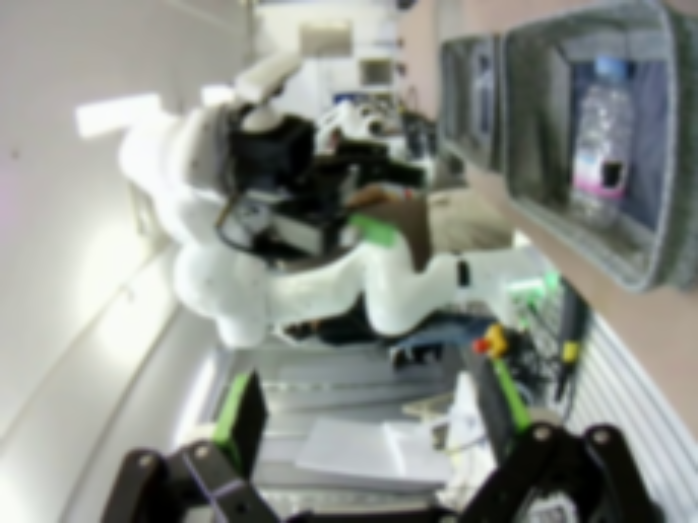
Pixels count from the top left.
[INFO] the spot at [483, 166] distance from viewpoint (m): 0.586
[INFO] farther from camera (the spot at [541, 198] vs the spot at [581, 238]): spot at [541, 198]
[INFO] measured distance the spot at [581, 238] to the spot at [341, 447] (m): 0.914
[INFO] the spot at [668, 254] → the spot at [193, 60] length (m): 4.159
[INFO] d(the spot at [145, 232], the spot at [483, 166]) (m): 2.560
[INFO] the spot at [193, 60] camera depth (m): 3.366
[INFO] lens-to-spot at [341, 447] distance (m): 1.044
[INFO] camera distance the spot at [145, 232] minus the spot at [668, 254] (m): 2.341
